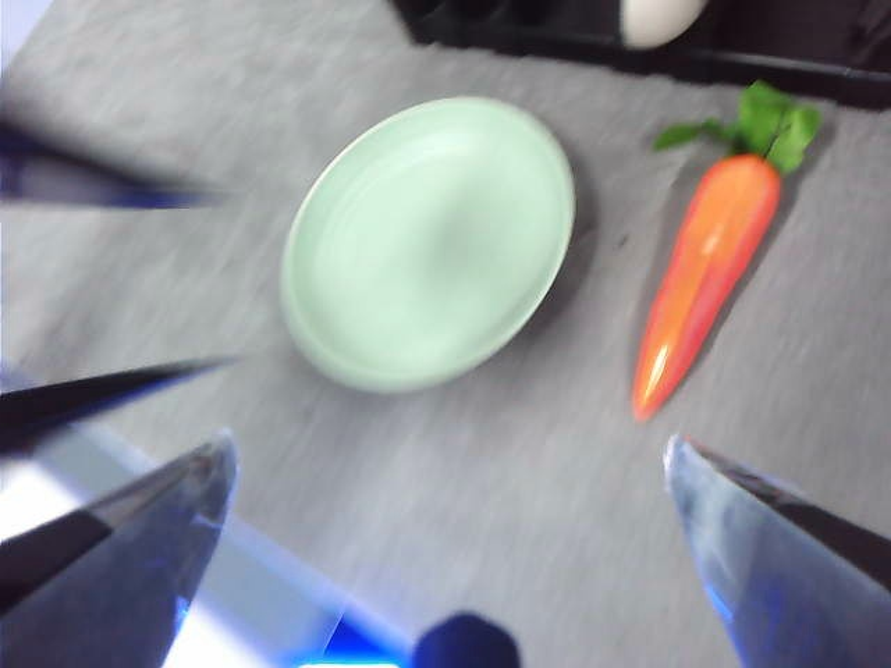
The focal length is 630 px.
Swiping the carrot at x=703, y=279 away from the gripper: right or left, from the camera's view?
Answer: right
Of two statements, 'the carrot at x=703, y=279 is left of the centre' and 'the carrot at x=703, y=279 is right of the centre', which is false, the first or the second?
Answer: the first
